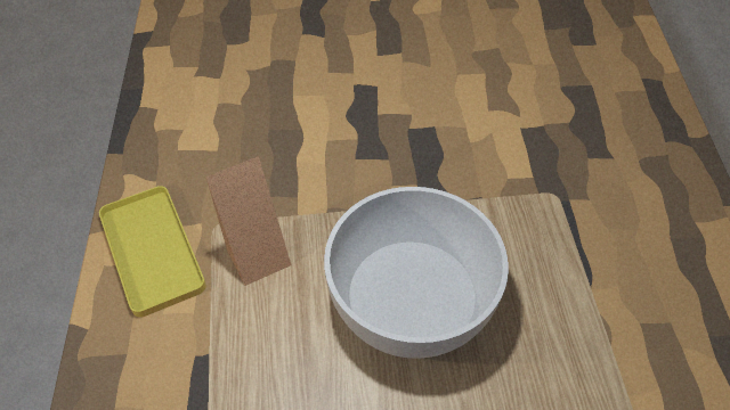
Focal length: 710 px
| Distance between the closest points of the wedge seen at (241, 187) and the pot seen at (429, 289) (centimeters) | 5.6 cm |
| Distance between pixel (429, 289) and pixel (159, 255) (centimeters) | 28.4 cm |
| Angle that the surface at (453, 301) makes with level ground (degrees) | 0° |
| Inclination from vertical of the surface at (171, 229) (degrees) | 90° |
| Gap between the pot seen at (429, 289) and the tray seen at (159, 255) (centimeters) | 13.2 cm |
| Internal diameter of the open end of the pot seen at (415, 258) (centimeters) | 15.9 cm |
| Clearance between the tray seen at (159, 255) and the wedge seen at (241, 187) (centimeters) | 3.3 cm |
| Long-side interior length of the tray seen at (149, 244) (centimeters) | 14.2 cm |
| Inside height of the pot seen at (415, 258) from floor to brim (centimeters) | 6.6 cm |
